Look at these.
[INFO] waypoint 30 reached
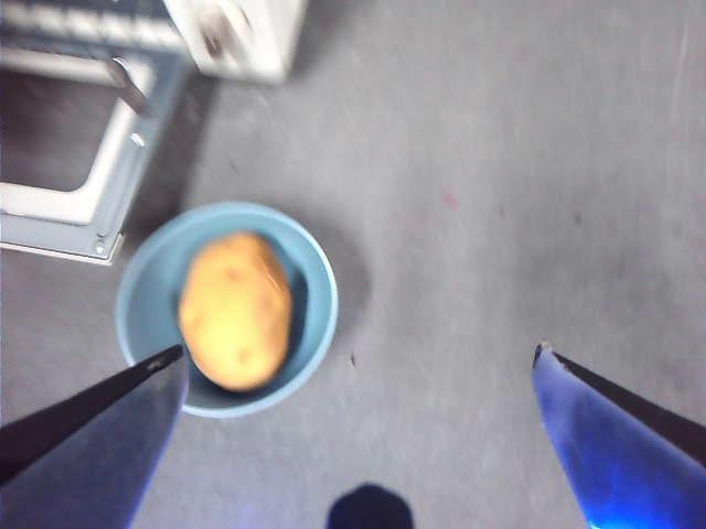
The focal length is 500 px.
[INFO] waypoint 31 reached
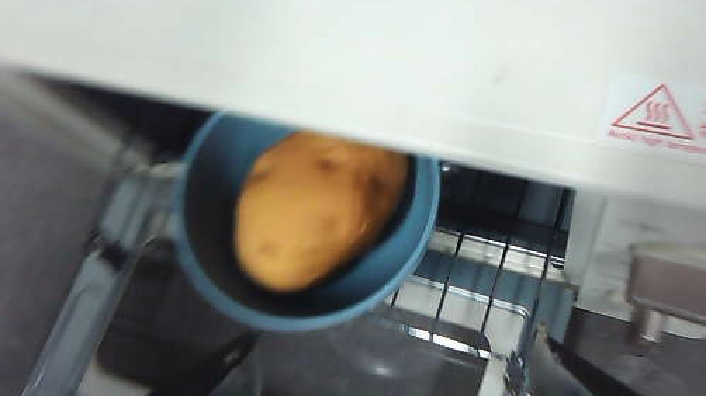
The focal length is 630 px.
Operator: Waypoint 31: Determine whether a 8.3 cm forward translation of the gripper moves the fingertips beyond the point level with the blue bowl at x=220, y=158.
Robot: Nope.
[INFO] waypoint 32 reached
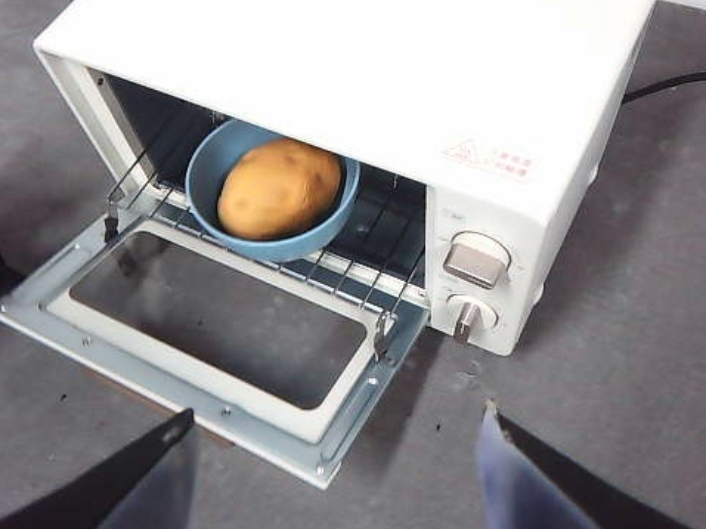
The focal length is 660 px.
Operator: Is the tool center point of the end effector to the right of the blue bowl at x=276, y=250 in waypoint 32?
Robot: Yep.
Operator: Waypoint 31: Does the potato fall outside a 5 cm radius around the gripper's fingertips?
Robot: Yep.
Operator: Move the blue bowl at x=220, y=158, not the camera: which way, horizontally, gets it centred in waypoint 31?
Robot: right
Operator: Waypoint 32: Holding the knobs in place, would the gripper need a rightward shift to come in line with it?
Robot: Yep.
